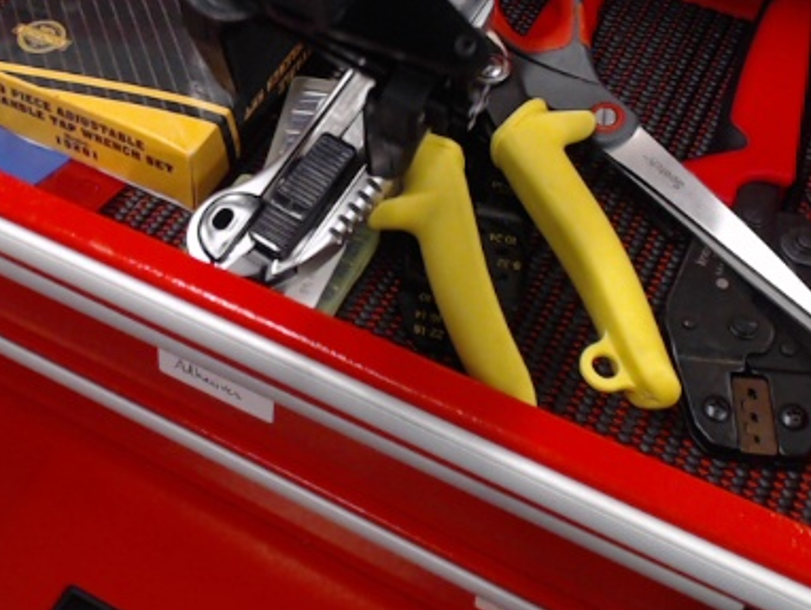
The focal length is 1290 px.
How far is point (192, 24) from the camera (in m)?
0.362
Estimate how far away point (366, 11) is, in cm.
32.1
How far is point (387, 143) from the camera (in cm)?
34.7
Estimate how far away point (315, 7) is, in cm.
31.8
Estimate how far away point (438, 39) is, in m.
0.314
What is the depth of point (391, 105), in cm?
32.7
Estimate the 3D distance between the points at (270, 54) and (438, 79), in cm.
8.2
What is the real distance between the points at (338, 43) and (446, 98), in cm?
3.3
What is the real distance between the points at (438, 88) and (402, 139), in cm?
1.9
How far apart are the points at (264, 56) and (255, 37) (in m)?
0.013
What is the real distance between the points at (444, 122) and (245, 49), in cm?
6.2
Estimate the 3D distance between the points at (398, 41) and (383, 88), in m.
0.019
